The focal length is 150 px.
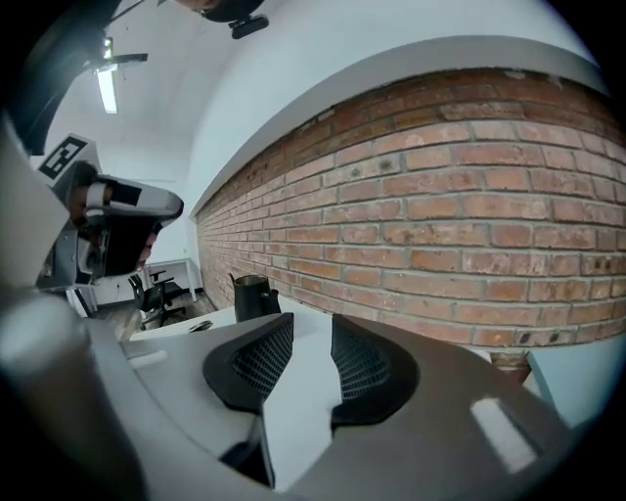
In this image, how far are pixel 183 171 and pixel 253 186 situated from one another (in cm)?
274.4

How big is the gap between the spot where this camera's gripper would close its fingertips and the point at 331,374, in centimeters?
24.7

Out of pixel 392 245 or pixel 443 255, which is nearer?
pixel 443 255

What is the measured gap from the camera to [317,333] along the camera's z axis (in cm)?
37.6

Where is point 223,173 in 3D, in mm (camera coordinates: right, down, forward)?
(-534, -442, 769)

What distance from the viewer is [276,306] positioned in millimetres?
359

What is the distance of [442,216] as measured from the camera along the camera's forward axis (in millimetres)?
250

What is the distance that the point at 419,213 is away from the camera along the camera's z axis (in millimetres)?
283

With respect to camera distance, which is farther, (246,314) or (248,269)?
(248,269)

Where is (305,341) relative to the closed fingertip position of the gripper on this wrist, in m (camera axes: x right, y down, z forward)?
(-0.008, 0.194, 0.238)

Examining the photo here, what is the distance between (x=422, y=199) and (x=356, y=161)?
0.649ft

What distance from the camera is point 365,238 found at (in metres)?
0.37

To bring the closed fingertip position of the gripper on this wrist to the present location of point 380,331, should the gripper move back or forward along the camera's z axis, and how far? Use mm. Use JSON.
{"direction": "back", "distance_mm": 28}

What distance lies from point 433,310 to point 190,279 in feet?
9.43

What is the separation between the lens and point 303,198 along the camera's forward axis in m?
0.50

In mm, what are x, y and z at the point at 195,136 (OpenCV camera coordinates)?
(-2016, -1906, 1802)

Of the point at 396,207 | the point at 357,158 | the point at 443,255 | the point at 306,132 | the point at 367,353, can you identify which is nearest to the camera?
the point at 367,353

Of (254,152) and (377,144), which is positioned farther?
(254,152)

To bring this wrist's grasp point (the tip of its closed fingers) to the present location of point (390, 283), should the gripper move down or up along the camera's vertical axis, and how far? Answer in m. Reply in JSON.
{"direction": "down", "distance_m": 0.040}

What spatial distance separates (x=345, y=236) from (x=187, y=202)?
2.91 m

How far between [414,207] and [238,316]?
540 mm

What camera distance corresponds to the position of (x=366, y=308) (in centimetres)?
38.5

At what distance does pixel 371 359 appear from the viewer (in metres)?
0.07

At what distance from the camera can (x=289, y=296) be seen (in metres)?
0.61

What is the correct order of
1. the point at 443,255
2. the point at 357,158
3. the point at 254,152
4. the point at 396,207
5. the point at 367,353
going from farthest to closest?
the point at 254,152
the point at 357,158
the point at 396,207
the point at 443,255
the point at 367,353

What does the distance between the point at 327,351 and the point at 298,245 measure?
1.166 feet

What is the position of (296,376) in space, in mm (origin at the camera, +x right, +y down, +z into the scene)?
(-29, 259, 236)
